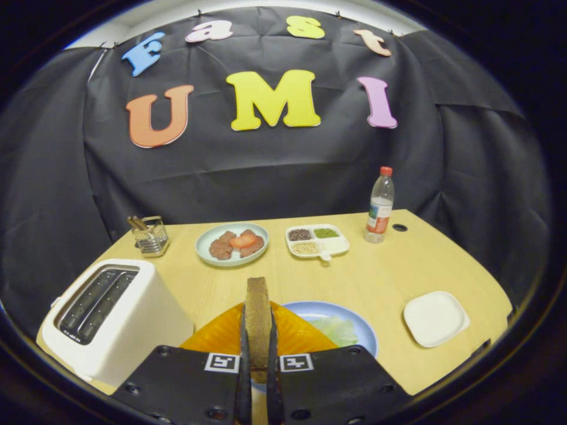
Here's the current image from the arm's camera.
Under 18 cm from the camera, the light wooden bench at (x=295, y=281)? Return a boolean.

false

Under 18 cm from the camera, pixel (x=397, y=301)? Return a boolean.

false

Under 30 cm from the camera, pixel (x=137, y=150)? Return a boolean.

false

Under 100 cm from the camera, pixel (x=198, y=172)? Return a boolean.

true

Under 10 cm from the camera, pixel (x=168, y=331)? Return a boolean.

false

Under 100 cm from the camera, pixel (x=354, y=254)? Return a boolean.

true

